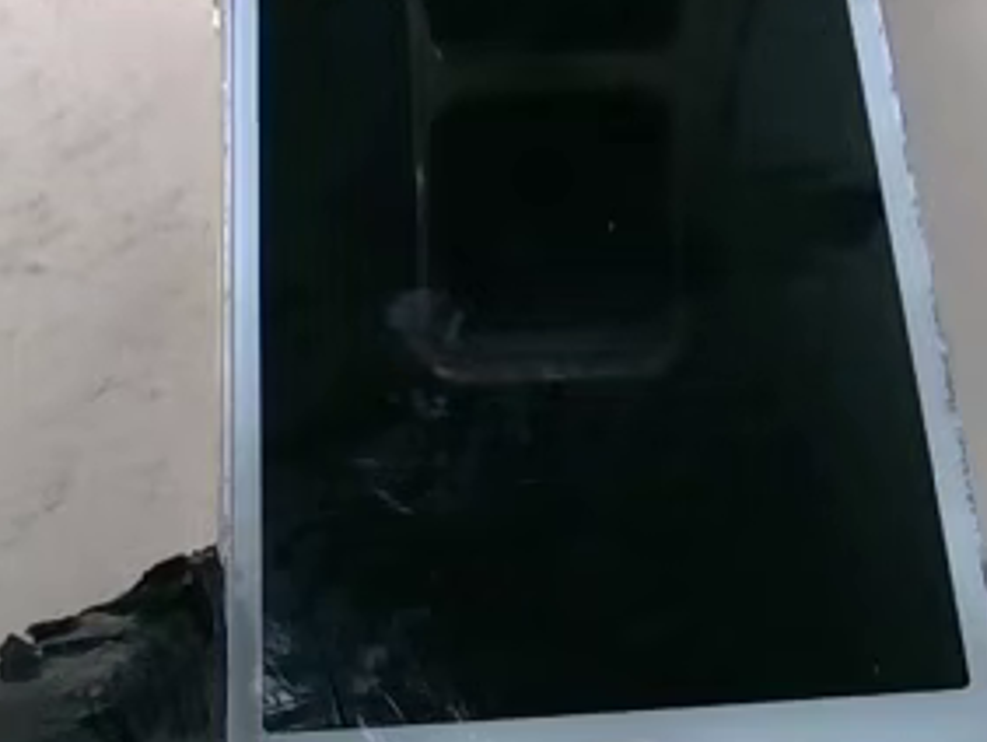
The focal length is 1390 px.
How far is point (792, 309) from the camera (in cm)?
10.4
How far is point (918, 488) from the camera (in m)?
0.099
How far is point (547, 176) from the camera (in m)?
0.108
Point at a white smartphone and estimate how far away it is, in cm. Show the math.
Location: (614, 645)
Edges: (230, 321), (933, 313)
Apparent size = √((933 − 230)² + (321 − 313)²) = 703 px
Real size ≈ 5.3 cm
Distance from the camera = focal length × real size ÷ apparent size = 1390 × 5.3 ÷ 703 = 10.5 cm
